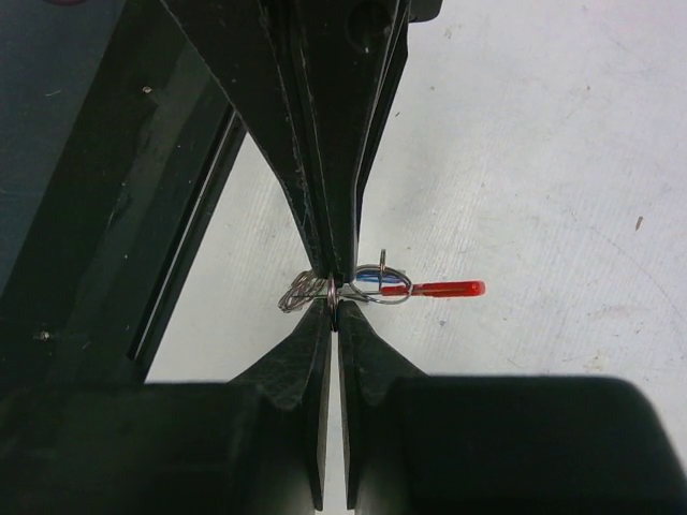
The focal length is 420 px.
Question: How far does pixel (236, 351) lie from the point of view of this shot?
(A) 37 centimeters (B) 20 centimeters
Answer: A

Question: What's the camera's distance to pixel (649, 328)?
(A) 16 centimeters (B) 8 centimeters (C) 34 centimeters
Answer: C

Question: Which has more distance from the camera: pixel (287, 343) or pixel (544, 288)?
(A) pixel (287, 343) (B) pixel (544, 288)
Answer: B

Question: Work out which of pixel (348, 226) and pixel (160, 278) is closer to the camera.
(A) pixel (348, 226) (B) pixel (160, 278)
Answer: A

